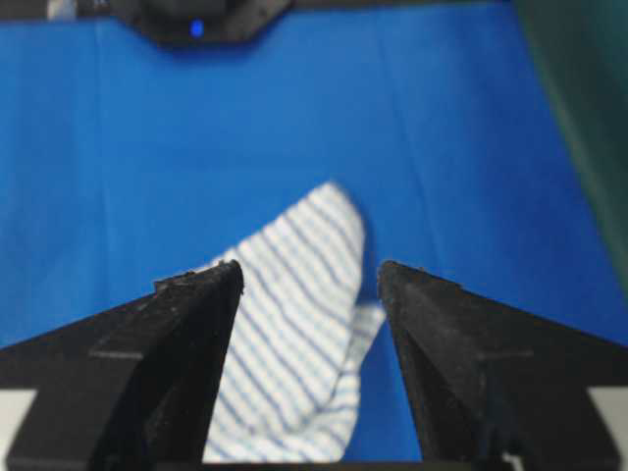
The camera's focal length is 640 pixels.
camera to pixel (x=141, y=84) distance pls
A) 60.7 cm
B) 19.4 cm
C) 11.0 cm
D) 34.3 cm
A)
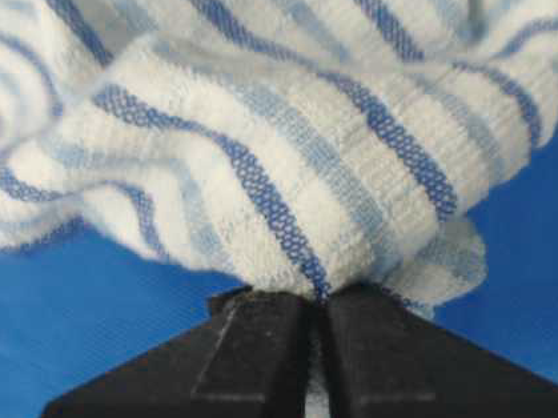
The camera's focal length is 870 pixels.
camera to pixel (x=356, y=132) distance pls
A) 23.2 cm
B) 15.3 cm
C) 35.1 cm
B)
